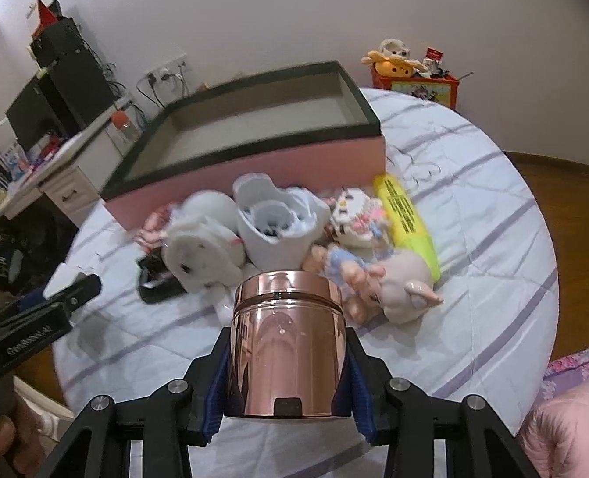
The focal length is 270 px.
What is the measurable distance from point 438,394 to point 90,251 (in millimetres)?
370

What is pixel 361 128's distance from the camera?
0.640ft

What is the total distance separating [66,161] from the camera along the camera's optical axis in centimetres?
72.6

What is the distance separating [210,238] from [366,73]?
122.5 cm

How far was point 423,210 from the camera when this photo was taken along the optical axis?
201mm

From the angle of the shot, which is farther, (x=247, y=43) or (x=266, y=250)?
(x=247, y=43)

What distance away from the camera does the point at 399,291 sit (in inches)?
4.90

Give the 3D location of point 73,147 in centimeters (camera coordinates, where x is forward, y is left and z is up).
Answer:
(74.0, 83.8, 38.5)

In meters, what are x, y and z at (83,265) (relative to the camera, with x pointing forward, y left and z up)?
(0.251, 0.252, -0.025)

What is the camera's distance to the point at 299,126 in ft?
1.060

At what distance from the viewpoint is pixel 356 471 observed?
3.79 inches

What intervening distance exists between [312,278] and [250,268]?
0.274 ft

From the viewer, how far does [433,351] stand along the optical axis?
0.131m

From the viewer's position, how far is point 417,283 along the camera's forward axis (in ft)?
0.404

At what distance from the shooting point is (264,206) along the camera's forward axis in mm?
169

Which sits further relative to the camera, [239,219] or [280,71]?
[280,71]

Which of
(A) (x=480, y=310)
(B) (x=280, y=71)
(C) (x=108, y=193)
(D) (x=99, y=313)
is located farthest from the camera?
(B) (x=280, y=71)

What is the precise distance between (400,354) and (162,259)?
18.9 cm

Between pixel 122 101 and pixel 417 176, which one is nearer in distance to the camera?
pixel 417 176

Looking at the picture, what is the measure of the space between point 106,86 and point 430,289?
1.471m

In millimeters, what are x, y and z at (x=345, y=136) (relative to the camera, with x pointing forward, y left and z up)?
(201, -40, 81)

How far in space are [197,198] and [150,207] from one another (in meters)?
0.100

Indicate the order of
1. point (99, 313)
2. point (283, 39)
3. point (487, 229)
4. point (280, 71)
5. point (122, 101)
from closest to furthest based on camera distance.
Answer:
point (487, 229) → point (99, 313) → point (280, 71) → point (283, 39) → point (122, 101)
